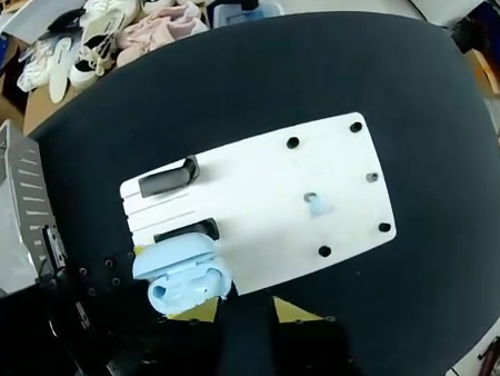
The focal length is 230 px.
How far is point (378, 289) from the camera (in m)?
0.254
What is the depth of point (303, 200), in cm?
24.3
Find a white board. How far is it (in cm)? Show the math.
Position in the image: (253, 184)
Opposite edges: (238, 142), (281, 281)
Span in pixels = sqrt((281 - 238)**2 + (281 - 142)**2) = 145 px
Actual span ~ 15.7 cm
Distance = focal length * actual span / span in pixels = 230 * 15.7 / 145 = 24.9 cm
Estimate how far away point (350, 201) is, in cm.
24.3
